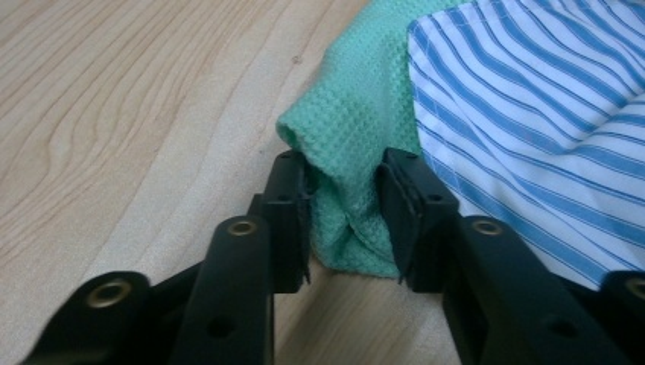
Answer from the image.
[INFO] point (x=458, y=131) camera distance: 11 cm.
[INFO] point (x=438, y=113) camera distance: 11 cm.
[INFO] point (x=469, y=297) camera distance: 7 cm.
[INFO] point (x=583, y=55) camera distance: 12 cm.
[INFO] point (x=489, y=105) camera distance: 11 cm.
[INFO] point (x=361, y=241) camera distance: 9 cm.
